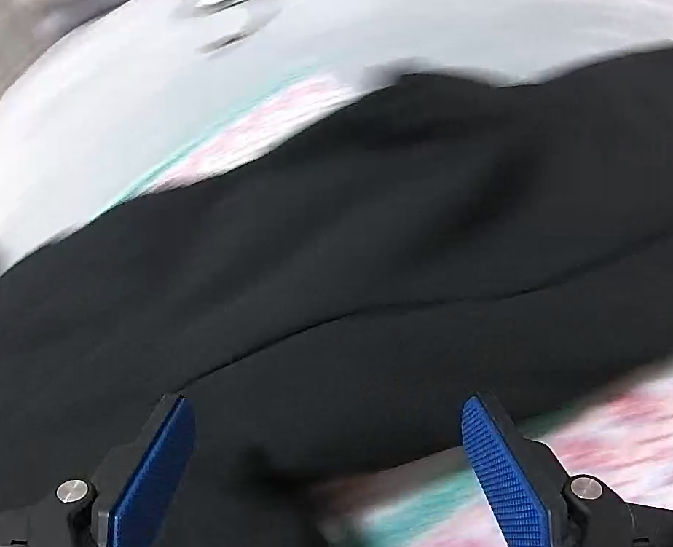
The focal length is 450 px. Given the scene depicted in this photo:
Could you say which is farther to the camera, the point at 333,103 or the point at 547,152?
the point at 333,103

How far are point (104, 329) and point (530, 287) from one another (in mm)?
211

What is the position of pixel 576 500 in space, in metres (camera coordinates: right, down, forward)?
(0.043, 0.041, 0.065)

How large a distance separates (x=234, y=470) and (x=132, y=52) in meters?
0.765

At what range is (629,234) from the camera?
15.7cm

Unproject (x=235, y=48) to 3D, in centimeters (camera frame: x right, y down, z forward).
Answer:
(-11.9, -26.8, 47.9)

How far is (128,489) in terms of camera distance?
0.070 meters

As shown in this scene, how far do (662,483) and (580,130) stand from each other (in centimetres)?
16.7

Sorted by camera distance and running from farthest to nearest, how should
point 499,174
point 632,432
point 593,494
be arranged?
1. point 499,174
2. point 632,432
3. point 593,494

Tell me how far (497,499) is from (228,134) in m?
0.337

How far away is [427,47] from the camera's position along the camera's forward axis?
339mm

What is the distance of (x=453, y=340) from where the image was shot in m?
0.153

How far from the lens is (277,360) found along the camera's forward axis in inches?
6.53

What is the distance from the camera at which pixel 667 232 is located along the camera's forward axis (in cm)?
15.1

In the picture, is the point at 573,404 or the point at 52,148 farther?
the point at 52,148

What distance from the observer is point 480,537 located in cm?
13.4

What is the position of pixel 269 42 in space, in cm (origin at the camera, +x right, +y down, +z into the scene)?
(-7.4, -25.8, 45.2)

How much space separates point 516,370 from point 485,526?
5.8cm

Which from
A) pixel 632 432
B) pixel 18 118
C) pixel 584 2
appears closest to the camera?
pixel 632 432

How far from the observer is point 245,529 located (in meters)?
0.135

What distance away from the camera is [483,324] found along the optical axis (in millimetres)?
154

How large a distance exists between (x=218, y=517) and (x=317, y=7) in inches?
20.95

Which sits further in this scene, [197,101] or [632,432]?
[197,101]
